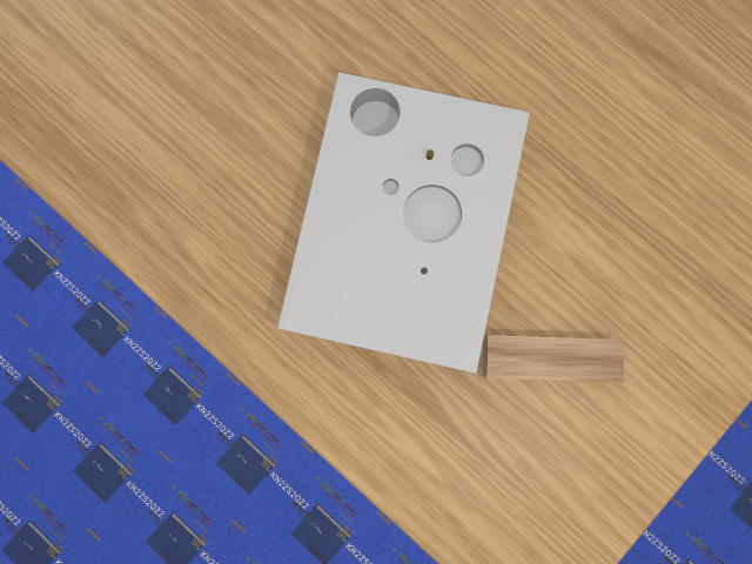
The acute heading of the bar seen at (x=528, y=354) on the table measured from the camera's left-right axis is 2 deg.
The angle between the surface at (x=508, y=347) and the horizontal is 0 deg.
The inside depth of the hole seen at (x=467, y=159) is 0.01 metres.
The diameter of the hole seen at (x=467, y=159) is 0.03 metres.
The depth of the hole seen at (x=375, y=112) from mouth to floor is 0.03 metres.
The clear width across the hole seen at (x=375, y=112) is 0.04 metres.
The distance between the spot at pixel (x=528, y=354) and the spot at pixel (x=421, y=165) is 0.18 metres.
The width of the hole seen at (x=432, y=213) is 0.05 metres.
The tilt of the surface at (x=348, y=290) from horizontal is 0 deg.
